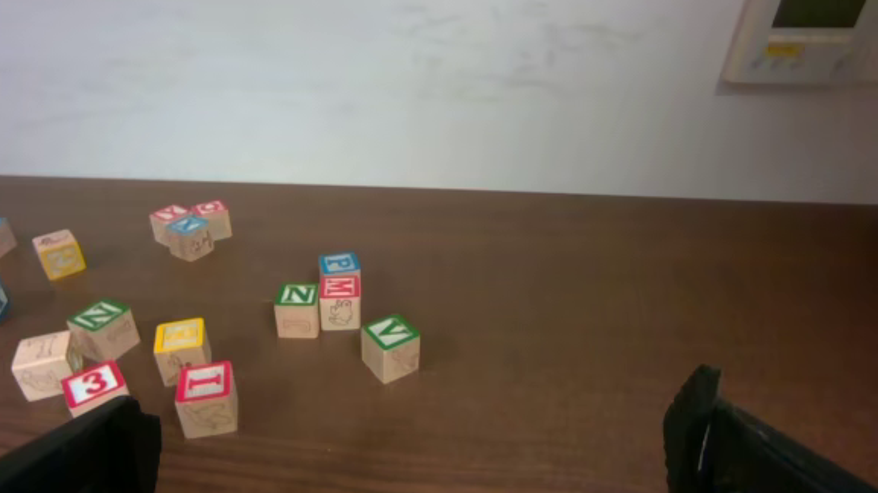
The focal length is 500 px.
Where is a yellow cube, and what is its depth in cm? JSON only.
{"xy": [58, 248], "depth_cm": 43.3}
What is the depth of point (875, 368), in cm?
35.1
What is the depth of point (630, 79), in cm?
54.5
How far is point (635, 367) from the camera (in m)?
0.35
